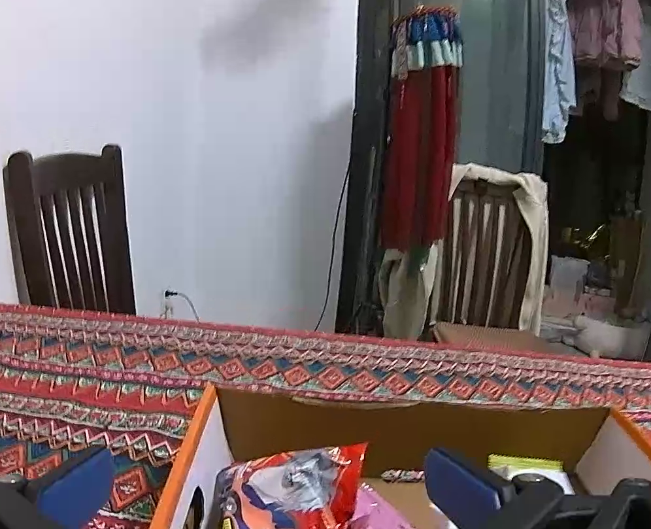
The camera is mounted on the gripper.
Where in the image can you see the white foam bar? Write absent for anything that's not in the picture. absent
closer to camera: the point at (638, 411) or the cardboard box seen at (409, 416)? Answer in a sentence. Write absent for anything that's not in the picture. The cardboard box seen at (409, 416) is closer to the camera.
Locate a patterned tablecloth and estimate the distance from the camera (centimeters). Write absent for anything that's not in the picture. (50, 376), 44 cm
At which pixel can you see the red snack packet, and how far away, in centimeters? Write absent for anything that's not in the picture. (311, 488), 25 cm
